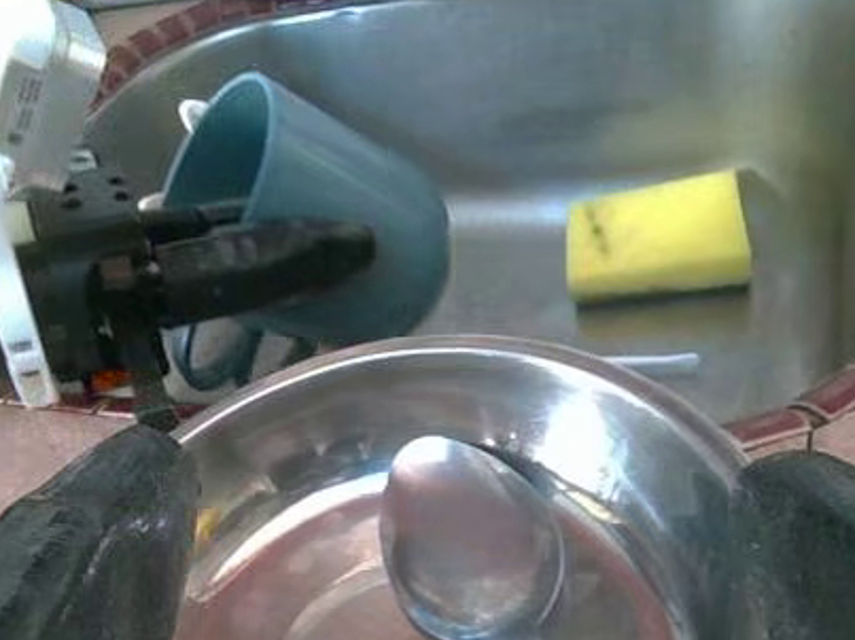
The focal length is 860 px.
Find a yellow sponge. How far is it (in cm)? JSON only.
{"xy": [673, 236], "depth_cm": 45.0}
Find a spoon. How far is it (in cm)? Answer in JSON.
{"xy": [469, 539], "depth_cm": 19.0}
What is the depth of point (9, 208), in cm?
22.3
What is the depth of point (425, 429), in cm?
20.4
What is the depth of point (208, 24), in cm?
50.6
